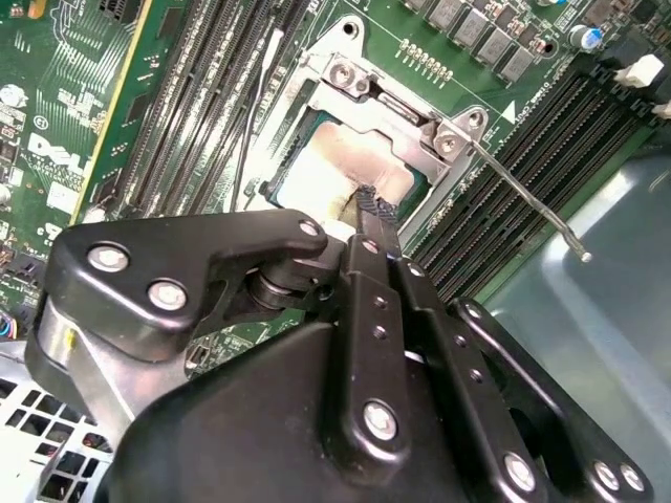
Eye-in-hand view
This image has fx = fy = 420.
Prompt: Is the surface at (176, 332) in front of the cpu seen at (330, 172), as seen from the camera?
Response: yes

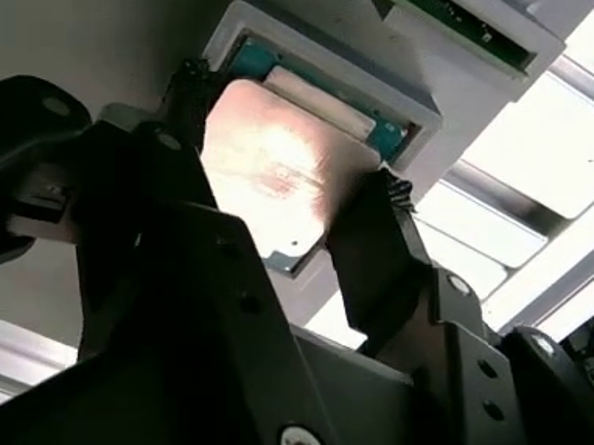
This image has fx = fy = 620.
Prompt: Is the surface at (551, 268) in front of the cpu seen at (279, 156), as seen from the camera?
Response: no

